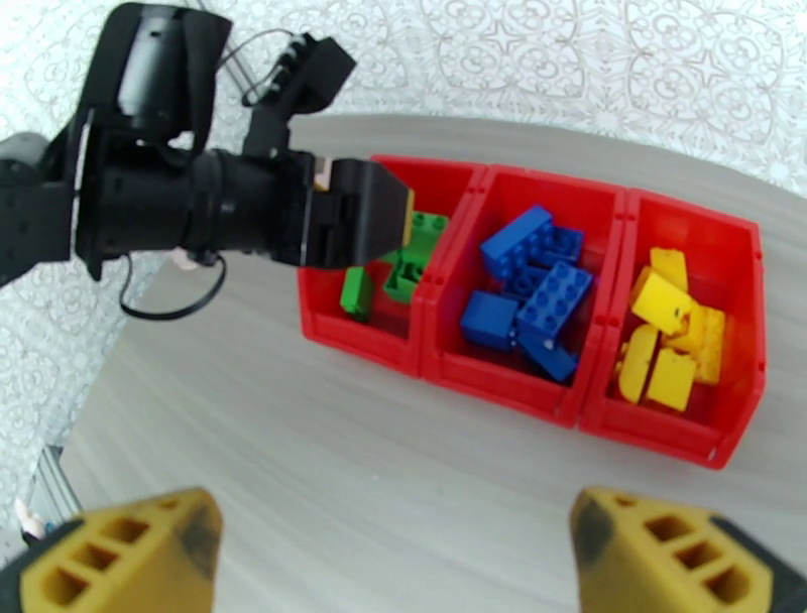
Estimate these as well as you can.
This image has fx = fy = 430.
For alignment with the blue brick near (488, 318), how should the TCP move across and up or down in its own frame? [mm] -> The in-plane displacement from the gripper axis to the blue brick near (488, 318) amounts to 64 millimetres to the right and 66 millimetres down.
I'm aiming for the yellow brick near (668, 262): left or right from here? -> Right.
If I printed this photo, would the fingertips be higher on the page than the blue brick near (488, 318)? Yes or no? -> No.
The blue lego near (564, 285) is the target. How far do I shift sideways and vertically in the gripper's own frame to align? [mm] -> The alignment correction needed for the blue lego near (564, 285) in the end effector's frame is 117 millimetres to the right and 34 millimetres down.
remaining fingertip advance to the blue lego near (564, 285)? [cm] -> 21.0 centimetres along the approach axis.
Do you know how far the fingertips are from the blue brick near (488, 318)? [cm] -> approx 23.7 centimetres
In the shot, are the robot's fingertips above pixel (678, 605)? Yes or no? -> Yes.
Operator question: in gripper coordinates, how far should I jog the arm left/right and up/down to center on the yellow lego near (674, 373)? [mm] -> It's 188 millimetres to the right and 66 millimetres down.
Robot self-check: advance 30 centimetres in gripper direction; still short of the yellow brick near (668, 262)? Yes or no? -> no
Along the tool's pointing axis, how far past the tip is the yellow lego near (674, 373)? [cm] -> 13.8 centimetres in the pointing direction.
